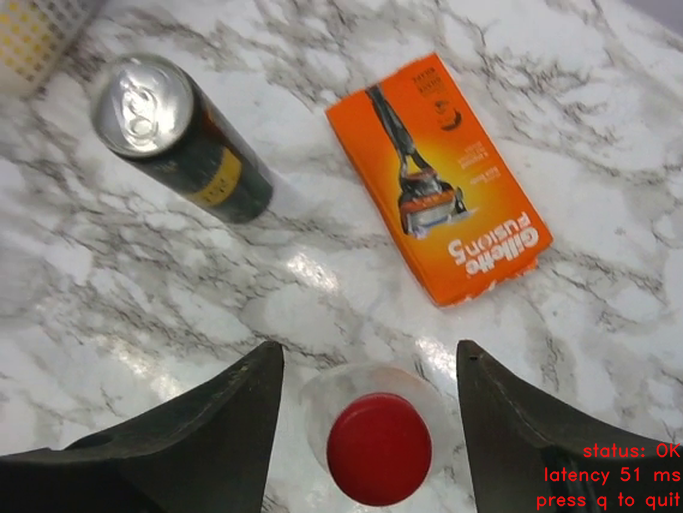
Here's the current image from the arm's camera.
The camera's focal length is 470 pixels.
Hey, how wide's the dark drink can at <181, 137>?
about 0.051 metres
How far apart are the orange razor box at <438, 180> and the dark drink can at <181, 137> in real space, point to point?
about 0.187 metres
